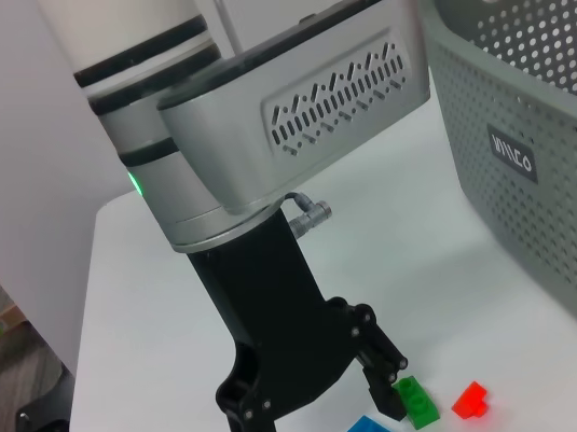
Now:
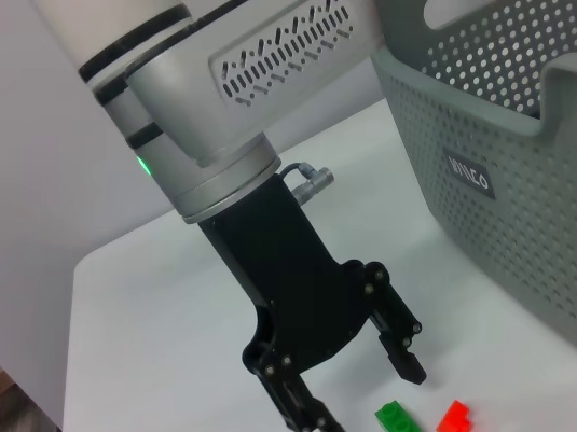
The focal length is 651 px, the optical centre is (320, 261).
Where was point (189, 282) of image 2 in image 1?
hidden
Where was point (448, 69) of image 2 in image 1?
[496, 44]
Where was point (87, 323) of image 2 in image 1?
[106, 269]
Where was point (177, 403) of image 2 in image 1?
[191, 357]
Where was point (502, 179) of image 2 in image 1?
[547, 163]
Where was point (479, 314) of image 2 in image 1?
[503, 297]
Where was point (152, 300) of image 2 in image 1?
[172, 252]
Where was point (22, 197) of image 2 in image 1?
[49, 137]
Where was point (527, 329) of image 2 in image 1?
[552, 317]
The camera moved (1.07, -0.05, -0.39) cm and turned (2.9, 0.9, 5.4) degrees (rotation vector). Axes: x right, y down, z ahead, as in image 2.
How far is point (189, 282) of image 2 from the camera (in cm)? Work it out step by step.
Same point in image 1: hidden, so can't triangulate
Depth by eye ≈ 63.2 cm
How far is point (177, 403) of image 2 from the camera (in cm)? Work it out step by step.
Same point in image 1: (191, 357)
Lens distortion: small
Without the rotation = (191, 357) rotated by (-2.9, -0.9, -5.4) degrees = (190, 404)
Disparity in x = 190 - 177 = 13 px
Pixels from centre = 190 - 320 = -130 px
Depth = (focal length × move right - pixels from centre × move ahead) / disparity = (651 × 1.07 - (-130) × (-0.39)) / 13 = (696.57 - 50.7) / 13 = 645.87 / 13 = 49.7 cm
